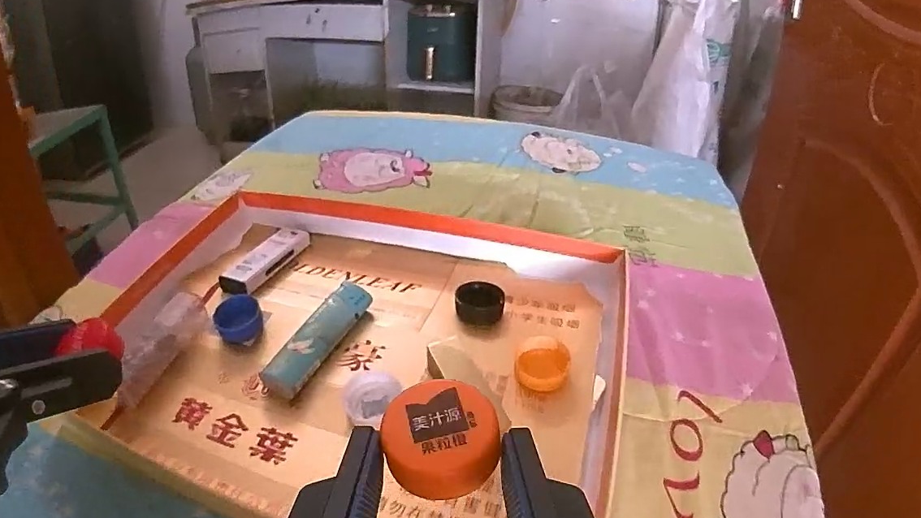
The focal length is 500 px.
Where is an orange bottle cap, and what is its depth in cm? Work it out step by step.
Pixel: (542, 362)
Endpoints: (515, 361), (569, 367)
Size in the image = √((569 − 515)² + (367 − 361)²) = 54 px
Physical size ≈ 2.9 cm
Depth = focal length × physical size / size in the image = 500 × 2.9 / 54 = 26.9 cm
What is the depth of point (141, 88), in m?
2.266
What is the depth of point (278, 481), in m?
0.219
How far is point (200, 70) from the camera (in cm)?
193.3
